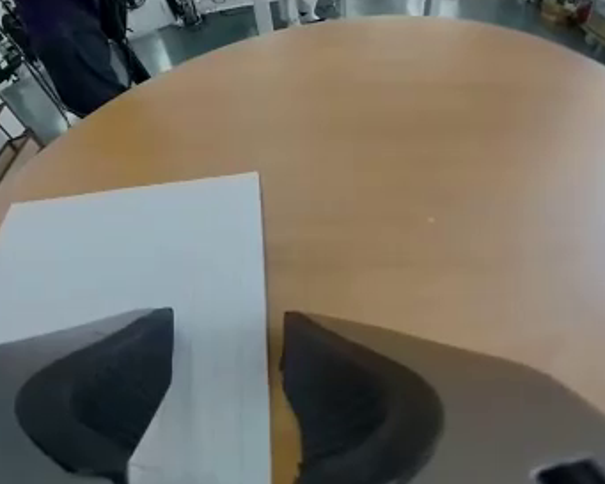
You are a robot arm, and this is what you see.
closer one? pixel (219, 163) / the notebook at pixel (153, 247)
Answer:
The notebook at pixel (153, 247).
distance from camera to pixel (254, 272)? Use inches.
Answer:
5.5 in.
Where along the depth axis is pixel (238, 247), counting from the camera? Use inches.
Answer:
5.7 in.
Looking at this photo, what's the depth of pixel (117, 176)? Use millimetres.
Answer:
164 mm.
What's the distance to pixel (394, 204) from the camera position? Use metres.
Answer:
0.159 m.
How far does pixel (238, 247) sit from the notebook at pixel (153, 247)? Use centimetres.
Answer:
5.2 cm.
